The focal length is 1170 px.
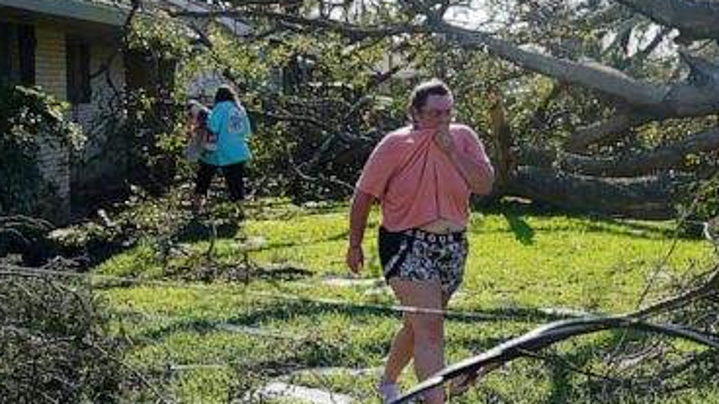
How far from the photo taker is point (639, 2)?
726cm

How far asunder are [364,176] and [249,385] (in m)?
1.11

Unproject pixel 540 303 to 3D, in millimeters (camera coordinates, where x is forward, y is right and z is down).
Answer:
(8275, 1280, 719)

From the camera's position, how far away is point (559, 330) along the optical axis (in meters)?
2.10

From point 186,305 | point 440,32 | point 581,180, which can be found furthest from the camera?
point 581,180

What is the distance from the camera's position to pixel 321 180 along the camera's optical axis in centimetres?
1468

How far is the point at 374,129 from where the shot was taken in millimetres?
15201

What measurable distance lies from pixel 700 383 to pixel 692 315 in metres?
0.55

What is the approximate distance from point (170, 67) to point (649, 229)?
33.1 feet

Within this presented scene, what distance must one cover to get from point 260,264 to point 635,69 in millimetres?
5942

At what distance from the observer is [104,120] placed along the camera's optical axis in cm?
1681

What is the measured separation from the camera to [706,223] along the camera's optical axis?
6.61 metres

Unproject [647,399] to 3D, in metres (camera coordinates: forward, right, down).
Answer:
(5.49, 1.35, 0.93)

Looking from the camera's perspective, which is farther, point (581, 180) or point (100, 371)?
point (581, 180)

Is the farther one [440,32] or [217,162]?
[217,162]

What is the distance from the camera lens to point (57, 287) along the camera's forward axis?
18.1 feet

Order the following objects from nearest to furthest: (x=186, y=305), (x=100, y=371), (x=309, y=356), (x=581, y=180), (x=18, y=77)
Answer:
(x=100, y=371) < (x=309, y=356) < (x=186, y=305) < (x=581, y=180) < (x=18, y=77)

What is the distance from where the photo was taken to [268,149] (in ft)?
48.8

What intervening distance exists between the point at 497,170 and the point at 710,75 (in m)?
4.34

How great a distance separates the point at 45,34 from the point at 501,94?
6.11m

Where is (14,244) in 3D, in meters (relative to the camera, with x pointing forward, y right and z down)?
(11.16, -3.23, 0.40)

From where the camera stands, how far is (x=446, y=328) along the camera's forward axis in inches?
284
